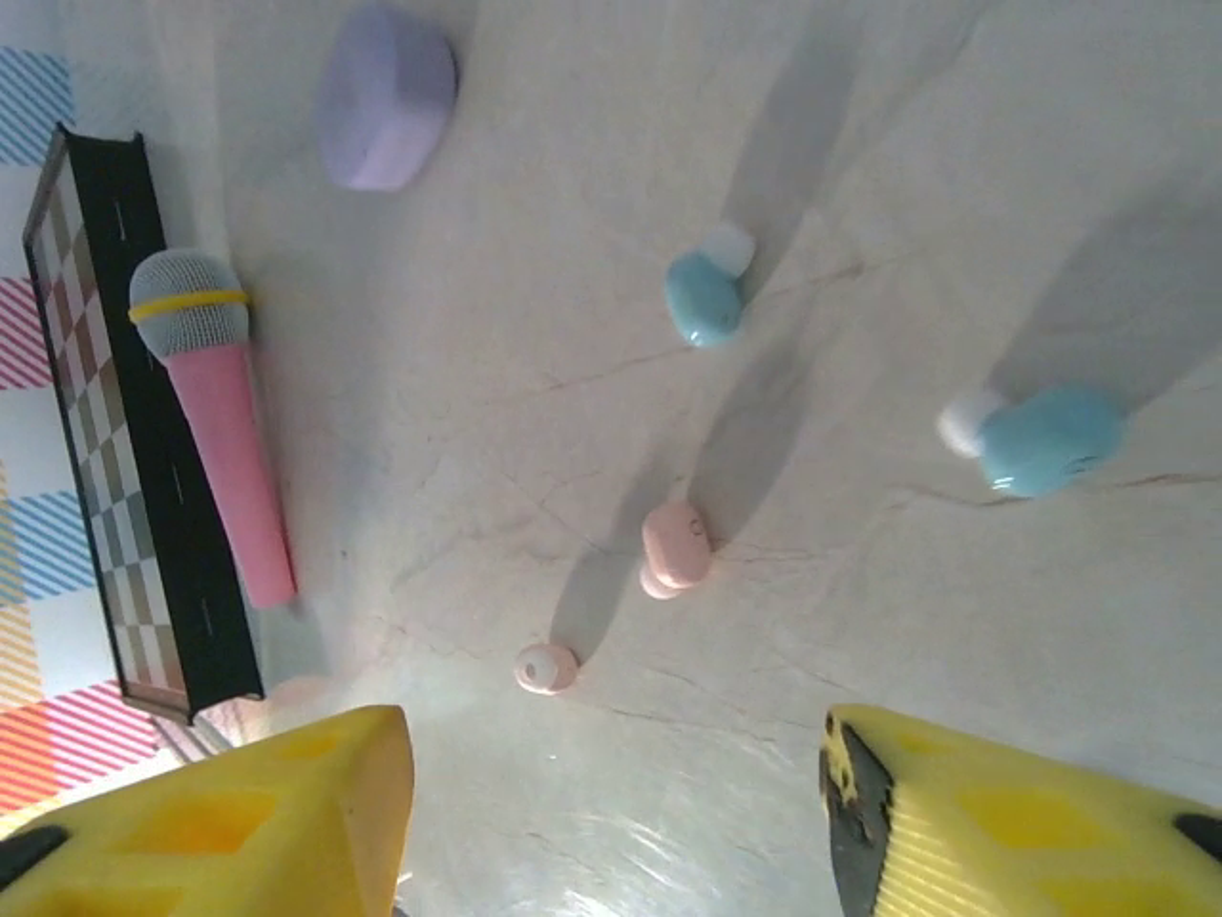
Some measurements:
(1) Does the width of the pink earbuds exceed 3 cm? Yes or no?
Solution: no
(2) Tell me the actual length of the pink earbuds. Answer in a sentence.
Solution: That's around 2.4 cm.
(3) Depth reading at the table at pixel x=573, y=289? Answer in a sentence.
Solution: It's 21.2 cm away.
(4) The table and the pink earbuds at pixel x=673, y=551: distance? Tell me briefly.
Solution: Around 8.0 cm, point to point.
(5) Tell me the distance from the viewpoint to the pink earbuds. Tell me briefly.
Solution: Somewhere near 18.4 cm.
